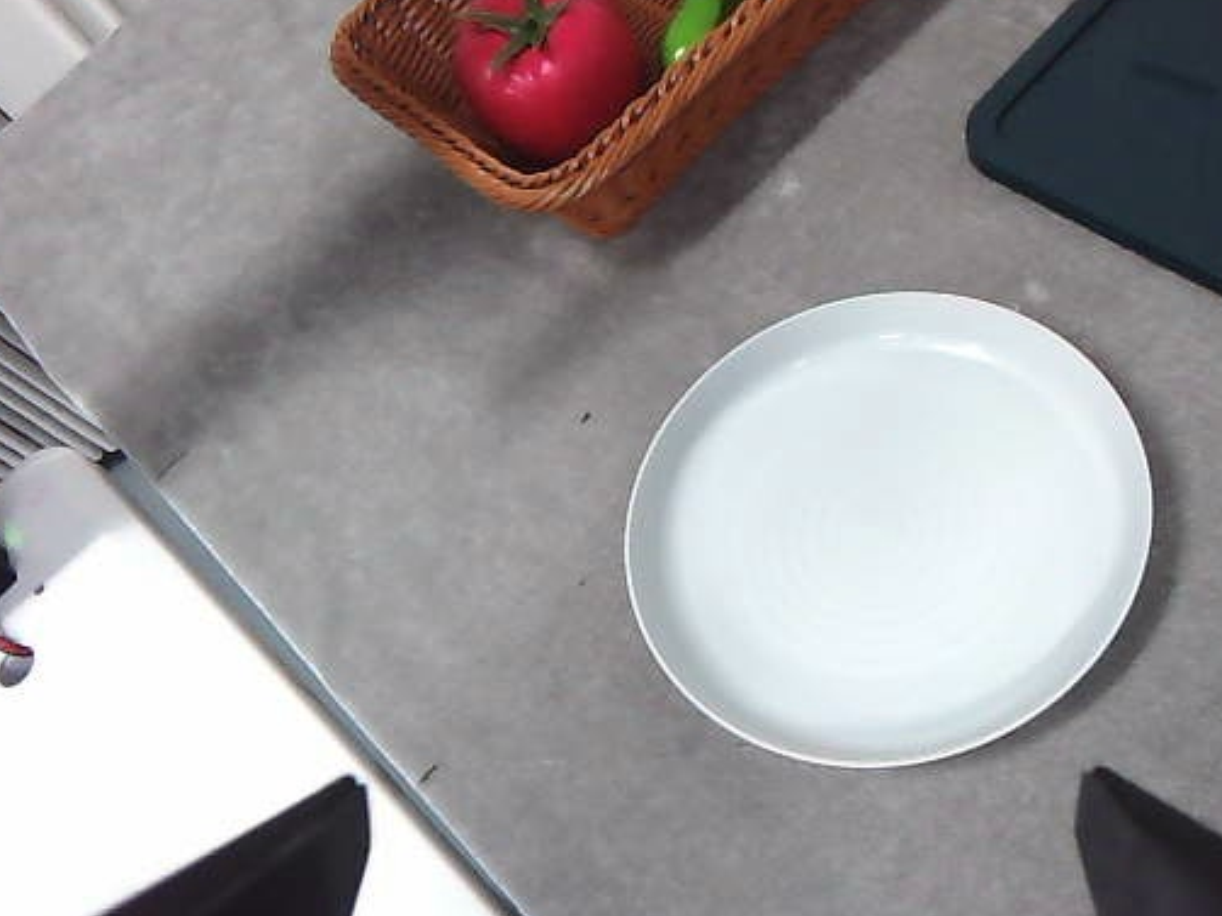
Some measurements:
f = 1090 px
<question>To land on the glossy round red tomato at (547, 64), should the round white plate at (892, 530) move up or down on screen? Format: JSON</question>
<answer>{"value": "up"}</answer>
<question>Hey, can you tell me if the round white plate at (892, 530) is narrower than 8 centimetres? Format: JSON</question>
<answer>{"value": false}</answer>
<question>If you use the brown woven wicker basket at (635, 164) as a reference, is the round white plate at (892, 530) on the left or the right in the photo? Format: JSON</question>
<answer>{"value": "right"}</answer>
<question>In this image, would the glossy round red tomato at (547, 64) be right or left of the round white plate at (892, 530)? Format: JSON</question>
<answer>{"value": "left"}</answer>
